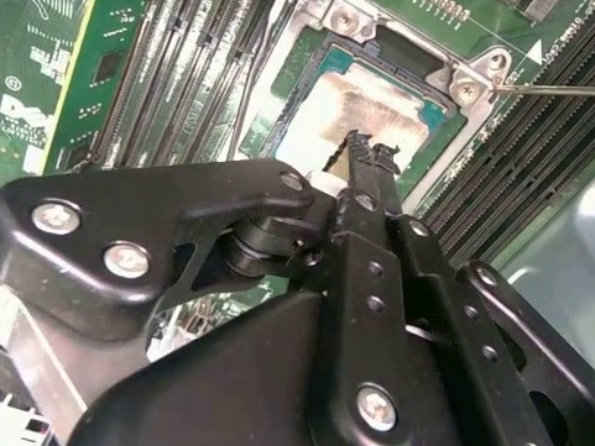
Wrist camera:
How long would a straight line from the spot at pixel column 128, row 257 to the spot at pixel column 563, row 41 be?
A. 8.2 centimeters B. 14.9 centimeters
B
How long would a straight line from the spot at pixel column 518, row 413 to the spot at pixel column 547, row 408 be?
3.1 centimeters
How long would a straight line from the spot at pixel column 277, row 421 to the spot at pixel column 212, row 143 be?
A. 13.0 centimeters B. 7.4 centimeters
A
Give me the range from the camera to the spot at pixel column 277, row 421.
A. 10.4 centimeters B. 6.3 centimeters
B
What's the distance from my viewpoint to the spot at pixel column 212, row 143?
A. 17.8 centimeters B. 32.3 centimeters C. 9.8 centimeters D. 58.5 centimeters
A
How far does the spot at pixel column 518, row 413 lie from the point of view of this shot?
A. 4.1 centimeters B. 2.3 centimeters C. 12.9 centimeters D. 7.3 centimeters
D
